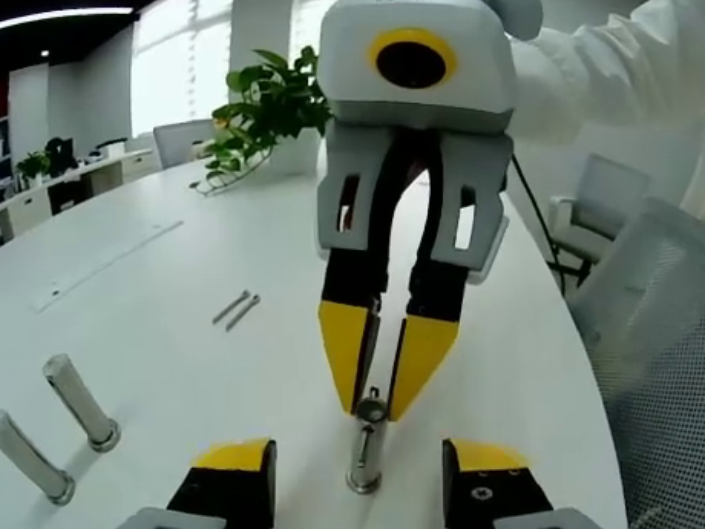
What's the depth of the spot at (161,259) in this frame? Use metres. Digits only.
0.367

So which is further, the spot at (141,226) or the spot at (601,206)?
spot at (601,206)

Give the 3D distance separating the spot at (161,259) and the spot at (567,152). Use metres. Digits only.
2.451

